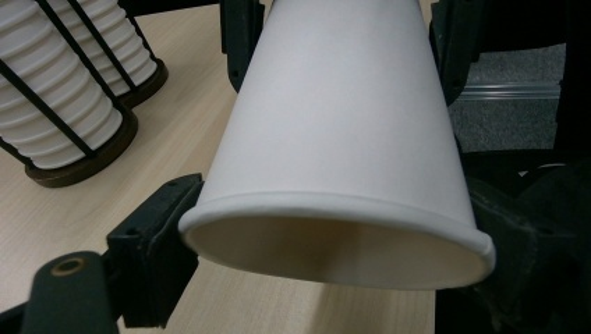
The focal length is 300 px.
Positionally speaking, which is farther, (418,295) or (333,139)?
(418,295)

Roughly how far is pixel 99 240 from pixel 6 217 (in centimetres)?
11.6

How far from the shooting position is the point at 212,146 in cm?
25.5

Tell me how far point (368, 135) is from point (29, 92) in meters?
0.260

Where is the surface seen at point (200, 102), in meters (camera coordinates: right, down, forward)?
(-0.097, -0.066, 0.307)

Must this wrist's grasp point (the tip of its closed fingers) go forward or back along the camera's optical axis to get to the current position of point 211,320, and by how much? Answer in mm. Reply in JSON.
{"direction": "forward", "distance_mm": 44}

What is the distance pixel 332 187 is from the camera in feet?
0.188

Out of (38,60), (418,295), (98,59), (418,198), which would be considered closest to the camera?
(418,198)

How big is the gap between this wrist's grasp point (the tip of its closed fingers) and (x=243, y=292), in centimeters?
8.8

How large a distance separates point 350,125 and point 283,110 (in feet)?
0.050

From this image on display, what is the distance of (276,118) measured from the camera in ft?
0.218

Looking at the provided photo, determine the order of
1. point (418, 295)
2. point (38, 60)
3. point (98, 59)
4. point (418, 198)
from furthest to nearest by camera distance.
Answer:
1. point (98, 59)
2. point (38, 60)
3. point (418, 295)
4. point (418, 198)

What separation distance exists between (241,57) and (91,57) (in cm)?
26.1

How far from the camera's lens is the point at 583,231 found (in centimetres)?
20.5

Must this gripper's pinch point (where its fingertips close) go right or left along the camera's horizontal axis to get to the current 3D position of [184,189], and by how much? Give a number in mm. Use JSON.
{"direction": "left", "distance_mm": 40}

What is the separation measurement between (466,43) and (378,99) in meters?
0.058

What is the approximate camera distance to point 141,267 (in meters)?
0.067

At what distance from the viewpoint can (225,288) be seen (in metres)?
0.168

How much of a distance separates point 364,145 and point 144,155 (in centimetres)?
25.6

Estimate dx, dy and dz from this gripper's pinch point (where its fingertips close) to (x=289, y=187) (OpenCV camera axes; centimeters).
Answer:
(-1.1, -0.4, -5.5)

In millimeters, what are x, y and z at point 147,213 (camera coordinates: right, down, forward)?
(-36, 11, 73)

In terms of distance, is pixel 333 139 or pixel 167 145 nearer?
pixel 333 139

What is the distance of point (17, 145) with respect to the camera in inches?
9.80

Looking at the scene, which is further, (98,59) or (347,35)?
(98,59)

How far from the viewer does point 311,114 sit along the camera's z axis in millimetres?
64

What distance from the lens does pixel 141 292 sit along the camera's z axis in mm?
69

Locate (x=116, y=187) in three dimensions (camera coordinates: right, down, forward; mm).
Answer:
(-148, 16, 249)
